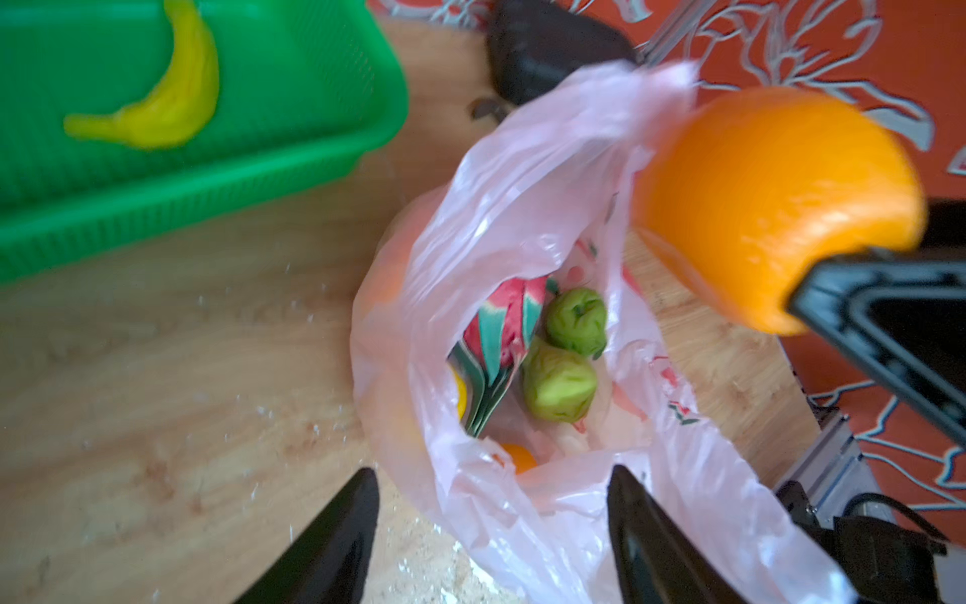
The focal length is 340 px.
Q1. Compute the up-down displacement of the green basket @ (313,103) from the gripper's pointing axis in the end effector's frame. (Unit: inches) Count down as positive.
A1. -3.7

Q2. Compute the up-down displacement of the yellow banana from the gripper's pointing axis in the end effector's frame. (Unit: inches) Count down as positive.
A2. -3.1

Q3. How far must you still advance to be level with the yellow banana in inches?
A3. 9.1

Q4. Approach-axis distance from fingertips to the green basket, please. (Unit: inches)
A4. 13.1

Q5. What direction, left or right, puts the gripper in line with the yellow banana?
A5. left

